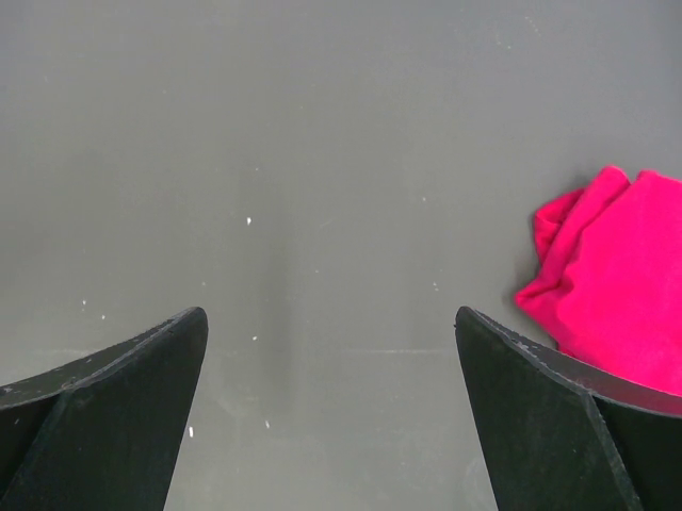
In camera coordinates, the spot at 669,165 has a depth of 44.2 centimeters.
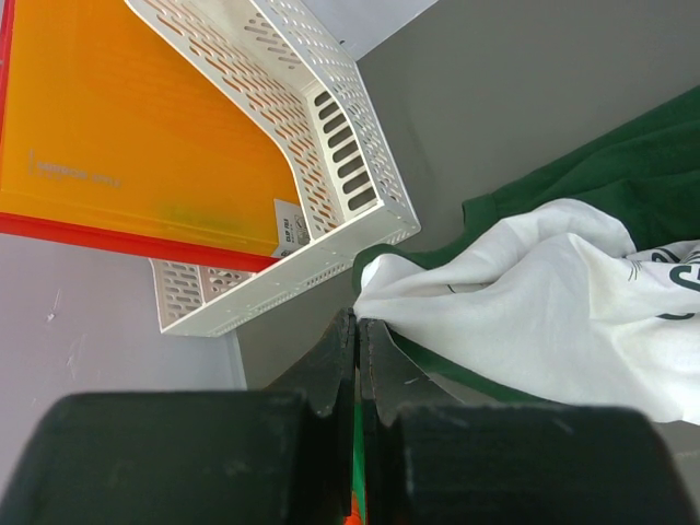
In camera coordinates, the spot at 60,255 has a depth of 48.3 centimeters.
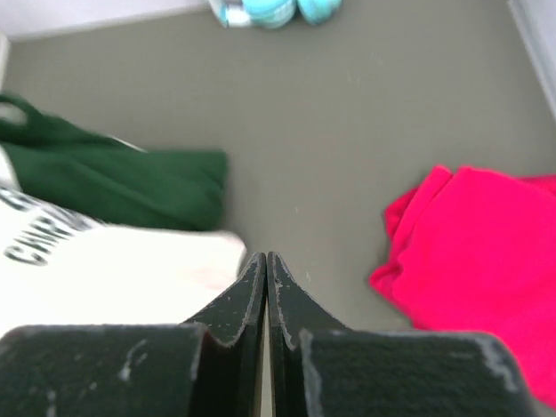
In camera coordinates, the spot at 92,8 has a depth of 56.3 centimeters.
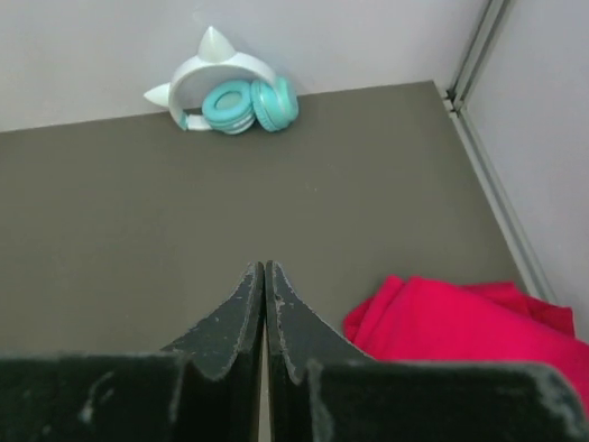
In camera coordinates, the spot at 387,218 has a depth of 62.7 centimeters.
